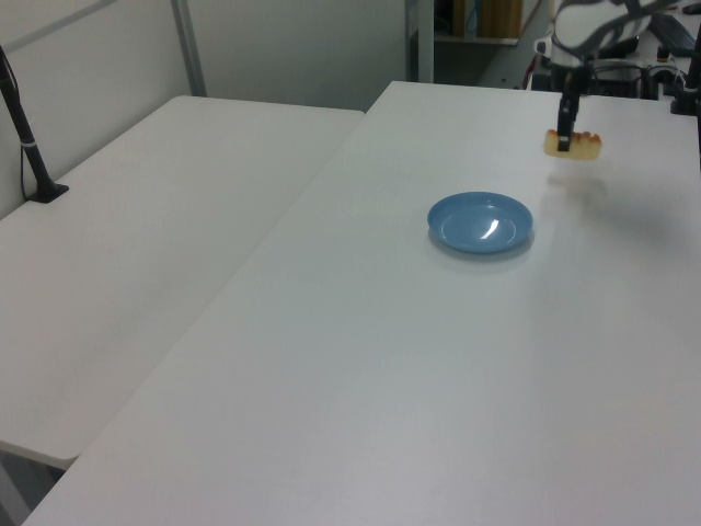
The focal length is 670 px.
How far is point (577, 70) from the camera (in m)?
1.26
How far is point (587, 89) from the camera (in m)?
1.28
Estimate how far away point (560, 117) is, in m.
1.28
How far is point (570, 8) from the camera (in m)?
1.10
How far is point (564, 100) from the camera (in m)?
1.29
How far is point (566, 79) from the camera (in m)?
1.27
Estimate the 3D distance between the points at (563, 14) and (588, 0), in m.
0.05
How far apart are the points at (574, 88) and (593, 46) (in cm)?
17.7
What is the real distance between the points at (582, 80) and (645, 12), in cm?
25.7
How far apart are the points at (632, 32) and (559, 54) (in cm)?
14.5
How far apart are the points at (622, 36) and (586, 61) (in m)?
0.12
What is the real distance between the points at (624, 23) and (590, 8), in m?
0.06
